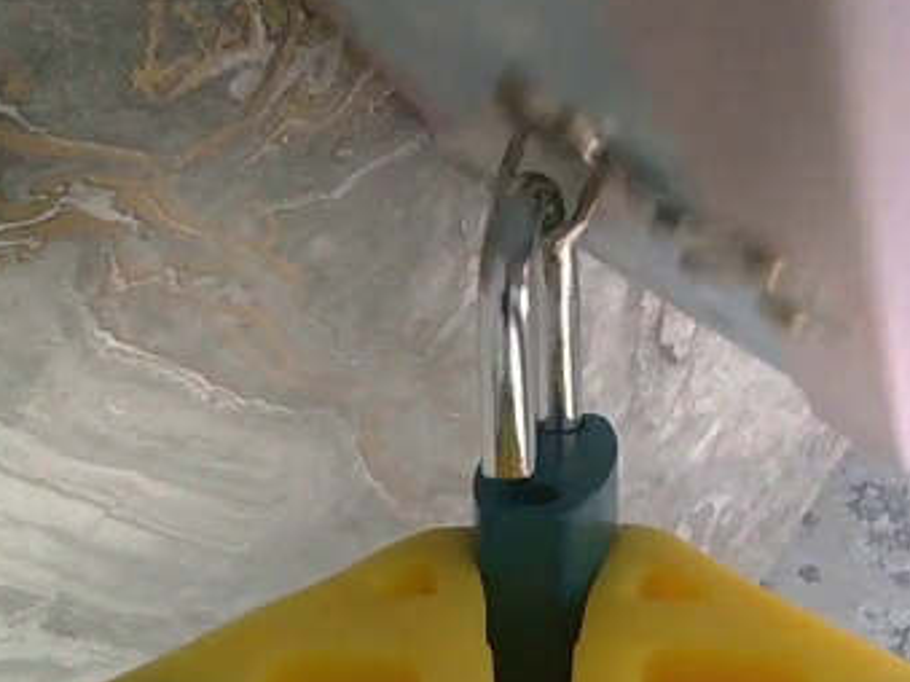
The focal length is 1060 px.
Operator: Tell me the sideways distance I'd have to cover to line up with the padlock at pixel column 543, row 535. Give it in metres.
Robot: 0.001 right
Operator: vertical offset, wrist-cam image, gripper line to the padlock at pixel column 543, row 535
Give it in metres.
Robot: 0.016 up
